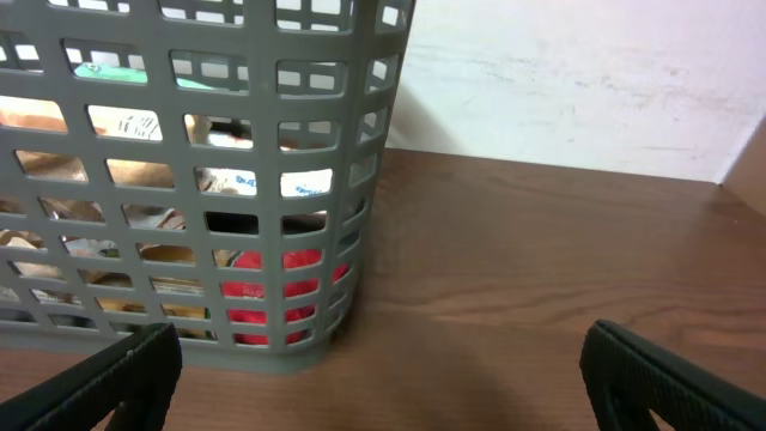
(1) Please report the left/right offset of the grey basket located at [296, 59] from the gripper. (in cm)
Solution: Left by 2.9 cm
(2) From the end effector's own viewpoint, up or down to point at the grey basket?
Solution: Up
(3) Compute the distance along the gripper's forward axis from the finger tips to the grey basket. (in cm)
Solution: 7.0 cm
